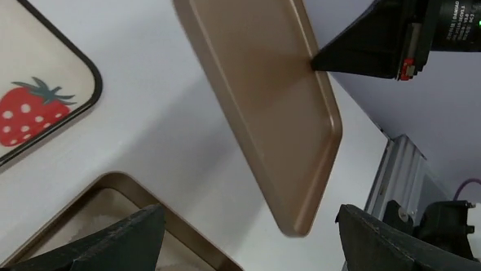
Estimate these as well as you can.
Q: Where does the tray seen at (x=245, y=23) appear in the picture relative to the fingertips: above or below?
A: Above.
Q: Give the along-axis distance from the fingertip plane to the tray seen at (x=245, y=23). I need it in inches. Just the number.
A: 5.4
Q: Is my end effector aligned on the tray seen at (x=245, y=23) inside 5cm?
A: Yep.
